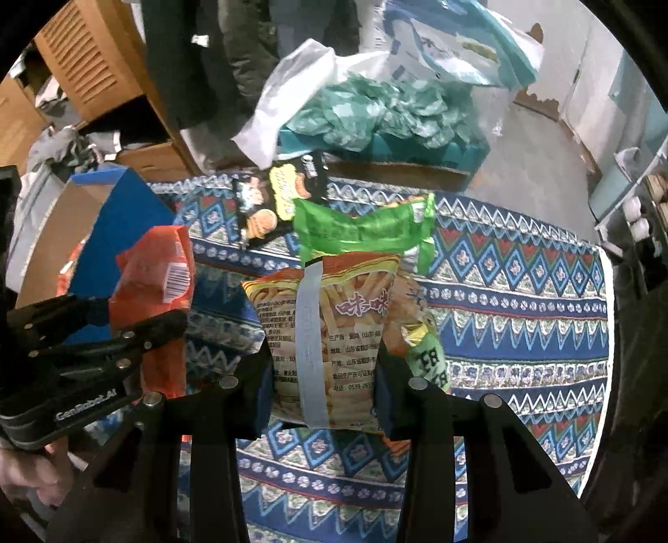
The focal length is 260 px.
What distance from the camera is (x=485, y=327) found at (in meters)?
0.223

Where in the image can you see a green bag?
[363,230]

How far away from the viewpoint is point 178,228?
0.459ft

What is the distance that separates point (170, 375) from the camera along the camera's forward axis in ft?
0.416

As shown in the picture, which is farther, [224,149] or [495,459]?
[224,149]

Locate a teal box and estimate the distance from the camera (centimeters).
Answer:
[417,156], 35.7 centimeters

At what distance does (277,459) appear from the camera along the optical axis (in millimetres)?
191

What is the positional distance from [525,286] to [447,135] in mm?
225

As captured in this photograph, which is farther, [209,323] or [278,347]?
[209,323]

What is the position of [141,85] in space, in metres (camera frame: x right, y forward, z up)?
(-0.490, 0.424, 0.499)

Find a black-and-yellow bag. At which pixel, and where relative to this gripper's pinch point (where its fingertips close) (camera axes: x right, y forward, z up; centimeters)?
[276, 201], offset (-5.0, 12.7, 10.8)

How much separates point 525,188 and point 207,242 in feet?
3.406

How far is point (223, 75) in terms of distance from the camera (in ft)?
1.212

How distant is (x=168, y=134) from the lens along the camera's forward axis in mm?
641

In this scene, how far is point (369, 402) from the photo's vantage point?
88mm

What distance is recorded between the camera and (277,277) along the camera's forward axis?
4.87 inches

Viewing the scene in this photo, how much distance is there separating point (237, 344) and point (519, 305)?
0.303 meters

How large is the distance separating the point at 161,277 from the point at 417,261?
218 mm

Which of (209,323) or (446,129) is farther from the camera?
(446,129)

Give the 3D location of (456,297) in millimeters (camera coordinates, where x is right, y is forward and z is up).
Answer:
(136, 236, -27)
